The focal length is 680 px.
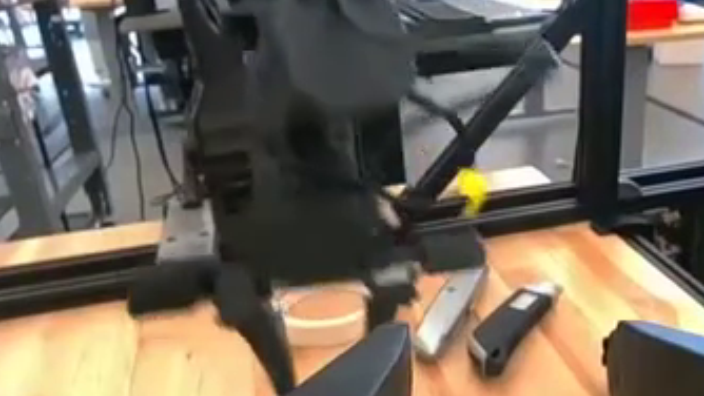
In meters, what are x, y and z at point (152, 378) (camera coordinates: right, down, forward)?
(-0.143, 0.132, 0.521)

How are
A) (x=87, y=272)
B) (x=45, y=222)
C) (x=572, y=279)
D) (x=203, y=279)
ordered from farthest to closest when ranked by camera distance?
(x=45, y=222)
(x=87, y=272)
(x=572, y=279)
(x=203, y=279)

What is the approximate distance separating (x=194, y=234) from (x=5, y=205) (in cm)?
173.0

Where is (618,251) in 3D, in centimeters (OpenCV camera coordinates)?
(25.0, 5.0, 61.1)

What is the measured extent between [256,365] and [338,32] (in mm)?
292

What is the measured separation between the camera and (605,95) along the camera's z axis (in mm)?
624

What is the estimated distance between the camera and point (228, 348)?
0.547m

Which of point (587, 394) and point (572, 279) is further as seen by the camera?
point (572, 279)

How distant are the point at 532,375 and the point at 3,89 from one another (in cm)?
183.8

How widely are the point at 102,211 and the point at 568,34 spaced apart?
2127 mm

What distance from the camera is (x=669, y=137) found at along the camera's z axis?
2951 mm

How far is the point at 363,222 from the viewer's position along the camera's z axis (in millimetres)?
323

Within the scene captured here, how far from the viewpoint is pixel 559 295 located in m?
0.552

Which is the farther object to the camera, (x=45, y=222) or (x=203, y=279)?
(x=45, y=222)

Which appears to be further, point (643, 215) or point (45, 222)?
point (45, 222)

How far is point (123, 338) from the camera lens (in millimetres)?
580

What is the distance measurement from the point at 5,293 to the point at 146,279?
0.342 metres

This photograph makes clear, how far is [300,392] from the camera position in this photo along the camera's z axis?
0.079m

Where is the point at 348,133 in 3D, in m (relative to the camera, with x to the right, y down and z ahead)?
(0.000, -0.029, 0.314)

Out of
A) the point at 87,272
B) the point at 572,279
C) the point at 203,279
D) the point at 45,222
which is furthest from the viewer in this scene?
the point at 45,222

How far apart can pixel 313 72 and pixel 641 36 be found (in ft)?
6.260

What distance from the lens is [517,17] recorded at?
120.1cm

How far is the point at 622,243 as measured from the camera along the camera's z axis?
627 millimetres
